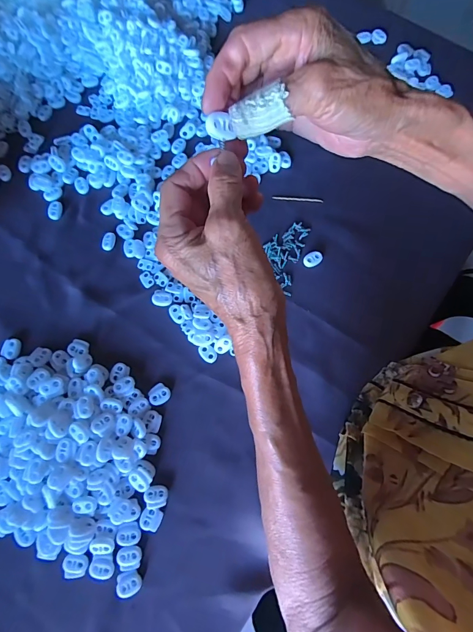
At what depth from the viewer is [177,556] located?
1.067 feet

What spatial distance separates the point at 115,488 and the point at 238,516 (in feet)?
0.390

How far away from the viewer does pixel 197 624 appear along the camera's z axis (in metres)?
0.308

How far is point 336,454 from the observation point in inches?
13.46

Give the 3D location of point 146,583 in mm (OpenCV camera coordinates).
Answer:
(-82, 243, 317)

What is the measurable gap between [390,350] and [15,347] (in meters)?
0.405

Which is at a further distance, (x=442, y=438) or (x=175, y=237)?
(x=442, y=438)

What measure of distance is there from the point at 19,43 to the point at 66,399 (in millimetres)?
451

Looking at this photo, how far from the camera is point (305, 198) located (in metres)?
0.433

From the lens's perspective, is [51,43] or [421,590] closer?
[421,590]

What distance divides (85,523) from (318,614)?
220 mm

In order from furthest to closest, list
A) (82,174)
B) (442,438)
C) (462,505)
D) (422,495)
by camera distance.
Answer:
(82,174)
(442,438)
(422,495)
(462,505)

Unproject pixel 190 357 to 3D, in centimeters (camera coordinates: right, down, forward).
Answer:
(-4.9, 4.4, 37.4)

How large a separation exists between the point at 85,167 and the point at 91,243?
0.099 metres

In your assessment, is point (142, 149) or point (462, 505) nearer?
point (462, 505)

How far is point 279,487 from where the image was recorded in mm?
220

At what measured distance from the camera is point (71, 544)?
0.314 meters

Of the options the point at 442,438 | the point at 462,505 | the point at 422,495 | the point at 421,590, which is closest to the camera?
the point at 421,590

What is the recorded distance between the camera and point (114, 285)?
39.6cm

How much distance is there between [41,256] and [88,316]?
93 mm

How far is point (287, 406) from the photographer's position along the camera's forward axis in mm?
225

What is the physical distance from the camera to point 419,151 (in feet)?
0.796

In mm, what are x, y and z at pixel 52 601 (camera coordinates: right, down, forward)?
(-163, 252, 308)
